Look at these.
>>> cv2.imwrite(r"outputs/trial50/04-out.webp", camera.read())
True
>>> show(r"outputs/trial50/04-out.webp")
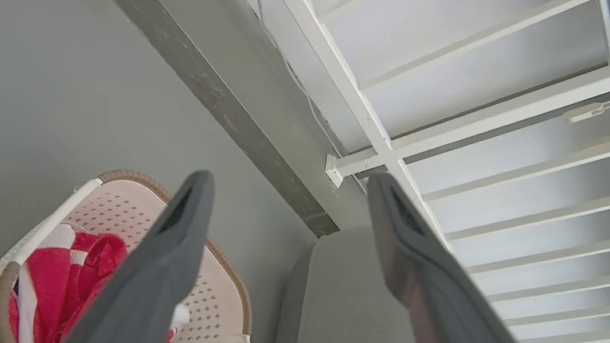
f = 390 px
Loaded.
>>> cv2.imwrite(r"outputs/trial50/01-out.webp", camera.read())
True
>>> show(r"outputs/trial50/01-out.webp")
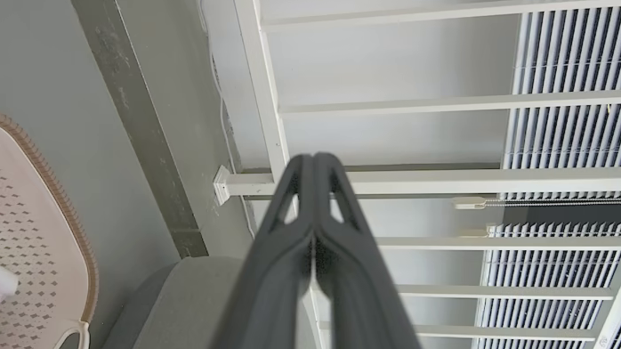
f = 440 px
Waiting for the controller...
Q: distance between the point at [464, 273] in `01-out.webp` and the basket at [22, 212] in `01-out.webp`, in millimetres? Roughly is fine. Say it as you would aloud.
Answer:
One thousand one hundred twenty-eight millimetres.
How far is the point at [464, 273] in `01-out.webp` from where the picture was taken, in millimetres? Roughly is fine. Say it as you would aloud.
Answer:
One thousand two hundred seventy millimetres.
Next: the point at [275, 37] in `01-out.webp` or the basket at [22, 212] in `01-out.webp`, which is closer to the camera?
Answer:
The basket at [22, 212] in `01-out.webp`.
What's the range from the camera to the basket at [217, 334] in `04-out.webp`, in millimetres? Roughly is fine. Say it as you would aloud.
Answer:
Five hundred eighteen millimetres.
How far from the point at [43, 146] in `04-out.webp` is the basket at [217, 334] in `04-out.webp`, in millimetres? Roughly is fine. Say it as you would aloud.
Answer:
Three hundred forty-two millimetres.
